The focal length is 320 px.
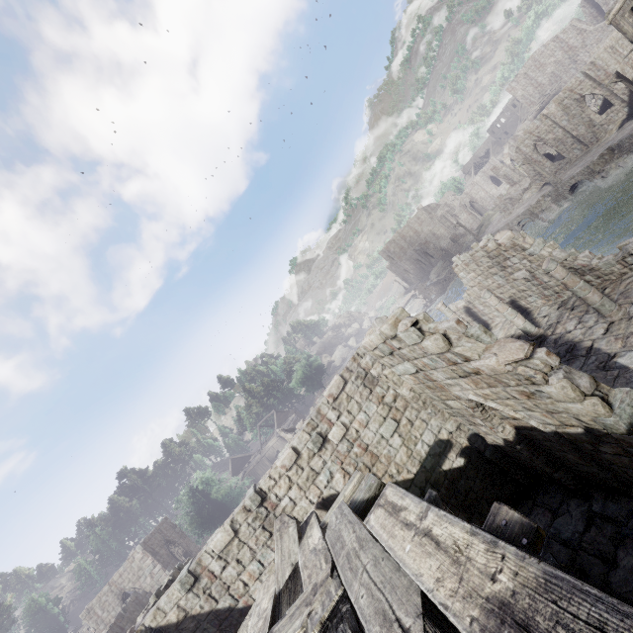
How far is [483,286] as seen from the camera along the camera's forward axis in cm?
1903

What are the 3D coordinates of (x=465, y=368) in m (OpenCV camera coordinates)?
(3.33, 1.16, 7.09)

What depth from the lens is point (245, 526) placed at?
28.8 ft

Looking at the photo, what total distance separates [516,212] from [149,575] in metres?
56.3

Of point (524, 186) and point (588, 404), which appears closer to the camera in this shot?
point (588, 404)

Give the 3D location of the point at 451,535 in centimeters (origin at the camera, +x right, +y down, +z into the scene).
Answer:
(121, 196, 283)

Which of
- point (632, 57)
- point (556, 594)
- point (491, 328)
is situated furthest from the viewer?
point (632, 57)

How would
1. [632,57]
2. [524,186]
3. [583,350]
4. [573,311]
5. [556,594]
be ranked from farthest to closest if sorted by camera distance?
[524,186]
[632,57]
[573,311]
[583,350]
[556,594]

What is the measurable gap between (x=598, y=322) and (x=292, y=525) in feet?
44.9

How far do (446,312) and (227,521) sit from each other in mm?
15477

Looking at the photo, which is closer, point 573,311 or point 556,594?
point 556,594

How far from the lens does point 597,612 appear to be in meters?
1.61

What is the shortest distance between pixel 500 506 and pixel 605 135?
46.0 meters

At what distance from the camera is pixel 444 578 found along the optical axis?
2.58 meters

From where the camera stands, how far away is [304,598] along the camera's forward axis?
4723mm

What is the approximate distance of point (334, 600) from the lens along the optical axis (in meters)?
4.09

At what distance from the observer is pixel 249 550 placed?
866 centimetres

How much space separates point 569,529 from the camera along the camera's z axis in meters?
8.14

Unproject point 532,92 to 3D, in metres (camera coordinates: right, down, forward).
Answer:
(35.63, -36.94, 52.19)

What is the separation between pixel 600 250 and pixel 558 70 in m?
43.6

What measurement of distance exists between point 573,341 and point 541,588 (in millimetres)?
14553

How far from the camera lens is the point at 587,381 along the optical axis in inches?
217

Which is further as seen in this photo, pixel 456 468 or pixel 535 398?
pixel 456 468
